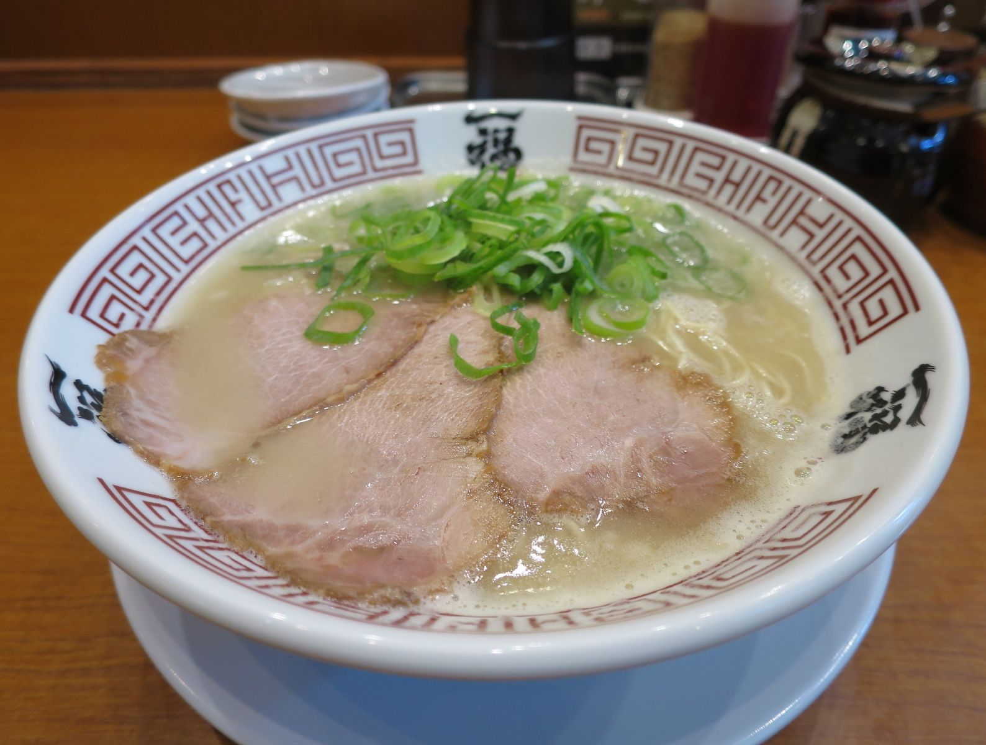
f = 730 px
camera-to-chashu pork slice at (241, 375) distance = 19.6 cm.
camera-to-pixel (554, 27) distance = 32.0 cm.
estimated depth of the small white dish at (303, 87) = 38.2 cm.
